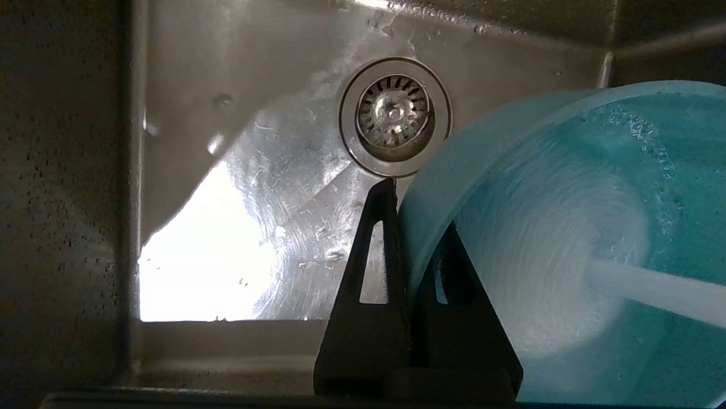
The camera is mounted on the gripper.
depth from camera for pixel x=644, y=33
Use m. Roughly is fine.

0.37 m.

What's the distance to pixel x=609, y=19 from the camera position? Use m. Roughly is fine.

0.38 m.

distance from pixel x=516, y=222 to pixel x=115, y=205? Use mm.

292 mm.

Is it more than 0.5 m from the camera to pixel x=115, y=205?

No.

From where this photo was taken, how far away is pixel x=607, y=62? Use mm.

407 mm.

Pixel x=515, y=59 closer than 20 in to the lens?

Yes.

